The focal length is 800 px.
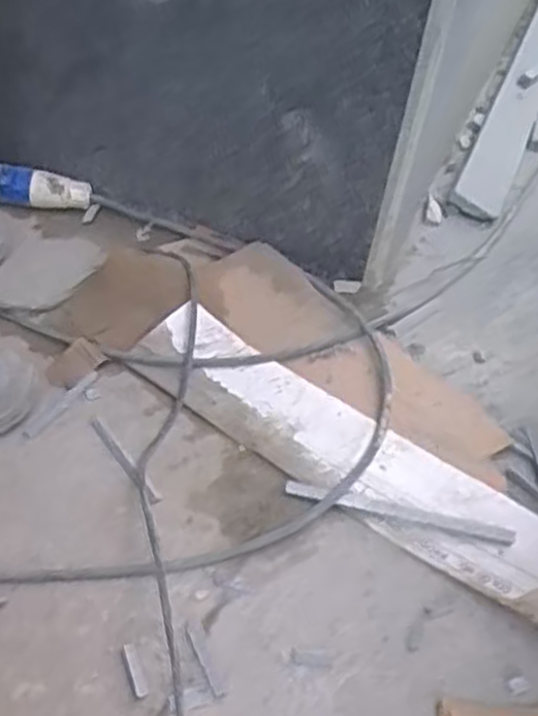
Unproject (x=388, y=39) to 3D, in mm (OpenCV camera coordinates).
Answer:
(115, -314, 822)

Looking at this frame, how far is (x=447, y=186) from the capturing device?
1.20 metres

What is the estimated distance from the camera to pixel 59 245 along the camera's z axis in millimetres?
1025

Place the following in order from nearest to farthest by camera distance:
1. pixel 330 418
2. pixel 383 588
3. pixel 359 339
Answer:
pixel 383 588 → pixel 330 418 → pixel 359 339

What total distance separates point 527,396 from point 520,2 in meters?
1.09

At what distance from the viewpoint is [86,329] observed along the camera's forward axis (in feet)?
2.98

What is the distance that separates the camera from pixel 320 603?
0.70 meters

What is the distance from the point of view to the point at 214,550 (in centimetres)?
72.5

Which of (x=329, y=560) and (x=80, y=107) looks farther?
(x=80, y=107)

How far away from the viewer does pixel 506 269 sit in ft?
3.57

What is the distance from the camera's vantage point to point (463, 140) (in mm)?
1299

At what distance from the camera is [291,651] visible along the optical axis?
2.170ft

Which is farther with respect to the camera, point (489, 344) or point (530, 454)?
point (489, 344)

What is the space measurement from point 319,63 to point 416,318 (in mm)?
317

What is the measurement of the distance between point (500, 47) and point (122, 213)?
85.3 centimetres

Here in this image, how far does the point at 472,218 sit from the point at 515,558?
56.6 centimetres

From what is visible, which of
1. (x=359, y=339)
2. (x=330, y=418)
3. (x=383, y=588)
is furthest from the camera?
(x=359, y=339)

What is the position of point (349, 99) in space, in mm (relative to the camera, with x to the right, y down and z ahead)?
(82, -272, 870)

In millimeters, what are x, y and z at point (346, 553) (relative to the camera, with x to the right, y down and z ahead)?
(70, 180, 739)

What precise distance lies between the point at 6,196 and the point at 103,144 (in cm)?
14.8

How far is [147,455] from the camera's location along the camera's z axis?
790 millimetres

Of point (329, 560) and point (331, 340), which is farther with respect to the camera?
point (331, 340)

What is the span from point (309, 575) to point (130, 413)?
252 mm
